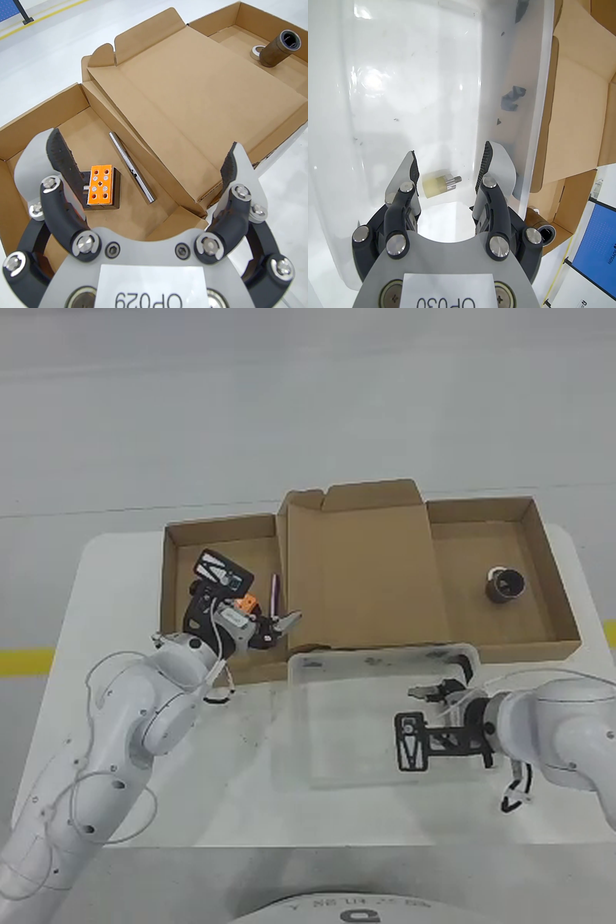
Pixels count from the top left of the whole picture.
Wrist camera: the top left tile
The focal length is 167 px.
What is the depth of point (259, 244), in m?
0.071
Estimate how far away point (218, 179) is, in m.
0.220
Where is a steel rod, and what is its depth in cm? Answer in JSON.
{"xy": [131, 167], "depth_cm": 28.7}
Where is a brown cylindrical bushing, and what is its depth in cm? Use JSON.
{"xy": [280, 47], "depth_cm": 33.8}
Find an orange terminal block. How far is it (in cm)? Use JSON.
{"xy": [100, 185], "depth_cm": 23.7}
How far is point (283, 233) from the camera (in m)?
0.229
